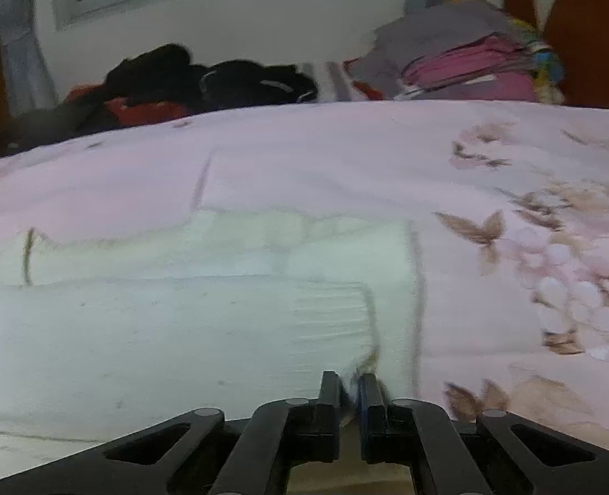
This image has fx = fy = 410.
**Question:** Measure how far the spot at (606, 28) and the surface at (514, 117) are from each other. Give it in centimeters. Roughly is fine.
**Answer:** 98

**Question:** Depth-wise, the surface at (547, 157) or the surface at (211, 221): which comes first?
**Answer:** surface at (211, 221)

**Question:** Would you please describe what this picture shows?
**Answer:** A black two-fingered gripper is at the edge of a folded white garment on a pink floral sheet, with dark items and a pile of folded fabrics in the background.

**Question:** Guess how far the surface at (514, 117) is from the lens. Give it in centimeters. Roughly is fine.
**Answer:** 40

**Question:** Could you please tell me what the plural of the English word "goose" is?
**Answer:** Geese

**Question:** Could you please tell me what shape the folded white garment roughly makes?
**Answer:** Roughly a rectangle

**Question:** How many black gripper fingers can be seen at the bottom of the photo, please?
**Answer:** Two

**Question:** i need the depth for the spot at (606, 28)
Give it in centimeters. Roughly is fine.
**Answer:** 88

